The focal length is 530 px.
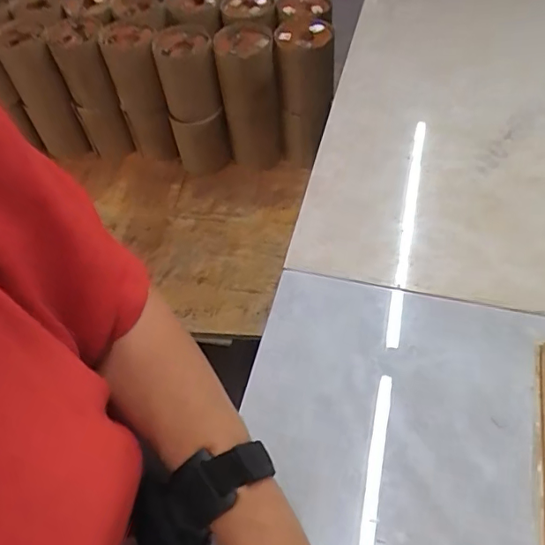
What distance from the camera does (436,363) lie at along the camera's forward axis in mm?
404

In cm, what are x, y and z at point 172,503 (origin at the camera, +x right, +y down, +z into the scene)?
(-6.0, 13.9, 31.7)

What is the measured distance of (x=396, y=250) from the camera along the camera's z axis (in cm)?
46.5

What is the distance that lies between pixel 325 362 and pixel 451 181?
227 millimetres

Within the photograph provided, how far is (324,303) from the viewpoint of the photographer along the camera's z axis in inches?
17.24

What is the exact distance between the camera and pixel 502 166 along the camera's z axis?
511 millimetres

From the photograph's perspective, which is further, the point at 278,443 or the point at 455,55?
the point at 455,55

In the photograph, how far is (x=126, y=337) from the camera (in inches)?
12.46

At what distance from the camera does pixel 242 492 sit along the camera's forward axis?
29.5 cm

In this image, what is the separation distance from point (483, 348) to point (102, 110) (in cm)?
72.0

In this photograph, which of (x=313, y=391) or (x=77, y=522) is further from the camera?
(x=313, y=391)

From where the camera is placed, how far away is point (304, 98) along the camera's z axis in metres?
0.774

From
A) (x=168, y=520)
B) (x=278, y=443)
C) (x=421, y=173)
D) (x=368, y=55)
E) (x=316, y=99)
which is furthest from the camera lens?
(x=316, y=99)

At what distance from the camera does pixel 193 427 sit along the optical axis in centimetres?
31.6

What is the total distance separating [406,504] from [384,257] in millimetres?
203

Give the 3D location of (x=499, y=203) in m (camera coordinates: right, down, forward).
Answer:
(0.208, -0.063, 0.482)

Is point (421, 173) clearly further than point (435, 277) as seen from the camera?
Yes

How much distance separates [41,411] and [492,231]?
0.394 m

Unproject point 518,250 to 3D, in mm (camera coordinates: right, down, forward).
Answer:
(212, -19, 452)

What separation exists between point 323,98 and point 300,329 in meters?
0.448

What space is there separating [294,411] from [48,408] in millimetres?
194

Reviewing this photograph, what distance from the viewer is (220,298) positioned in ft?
2.512

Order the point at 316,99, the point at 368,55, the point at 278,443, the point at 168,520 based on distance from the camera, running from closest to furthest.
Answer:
the point at 168,520, the point at 278,443, the point at 368,55, the point at 316,99
